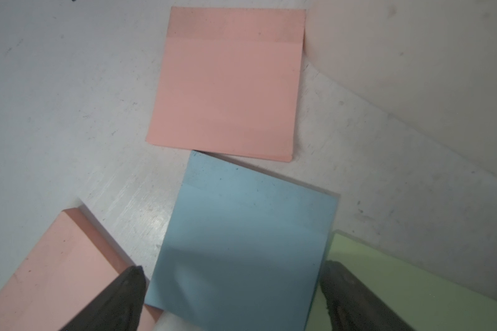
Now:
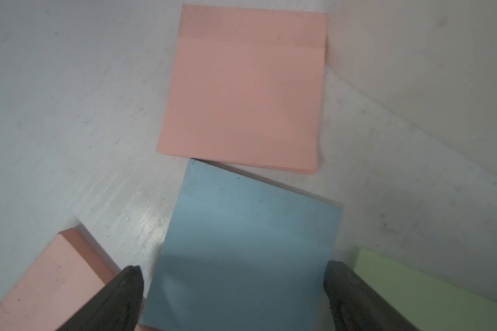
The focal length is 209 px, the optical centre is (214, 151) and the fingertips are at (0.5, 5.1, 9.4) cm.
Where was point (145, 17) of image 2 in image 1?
[139, 20]
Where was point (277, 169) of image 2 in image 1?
[258, 158]
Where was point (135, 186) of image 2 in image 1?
[128, 174]
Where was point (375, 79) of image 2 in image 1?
[348, 70]
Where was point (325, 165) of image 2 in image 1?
[304, 154]
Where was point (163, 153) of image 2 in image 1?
[152, 143]
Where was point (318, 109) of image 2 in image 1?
[297, 100]
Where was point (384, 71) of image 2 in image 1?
[354, 62]
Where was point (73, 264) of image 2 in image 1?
[76, 238]
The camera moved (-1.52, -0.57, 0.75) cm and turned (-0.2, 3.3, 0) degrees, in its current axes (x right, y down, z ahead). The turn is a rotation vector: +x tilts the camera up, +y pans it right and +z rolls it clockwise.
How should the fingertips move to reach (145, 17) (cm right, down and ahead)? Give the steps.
In image 1: (139, 20)
Lens distortion: small
Corrected for the turn = (139, 20) rotated by (0.2, -3.3, 0) degrees = (125, 16)
Parallax in x = 125 - 145 = -20 px
Pixels from centre = 125 - 214 = -89 px
Depth = (focal length * move right - pixels from centre * move ahead) / parallax = (209 * (-1.52) - (-89) * 0.75) / (-20) = (-317.68 - (-66.75)) / (-20) = -250.93 / (-20) = 12.5 cm
Right of the camera ~ -4.2 cm
Down from the camera ~ -7.4 cm
From the fingertips = (right, down, depth) - fingertips = (-4.2, -7.4, 12.5) - (0.5, 5.1, 9.4) = (-4.7, -12.5, 3.1) cm
Between the fingers? no
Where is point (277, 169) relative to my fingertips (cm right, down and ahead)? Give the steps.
In image 1: (258, 158)
Lens distortion: small
Corrected for the turn = (258, 158) rotated by (0.2, -3.3, 0) degrees = (246, 157)
Parallax in x = 246 - 277 = -31 px
Pixels from centre = 246 - 214 = 32 px
Depth = (focal length * move right - pixels from centre * move ahead) / parallax = (209 * (-1.52) - 32 * 0.75) / (-31) = (-317.68 - 24) / (-31) = -341.68 / (-31) = 11.0 cm
Right of the camera = (x - centre x) * depth / focal length = (277 - 214) * 11.0 / 209 = 3.3 cm
Down from the camera = (y - centre y) * depth / focal length = (169 - 151) * 11.0 / 209 = 0.9 cm
From the fingertips = (right, down, depth) - fingertips = (3.3, 0.9, 11.0) - (0.5, 5.1, 9.4) = (2.8, -4.2, 1.6) cm
Between the fingers? no
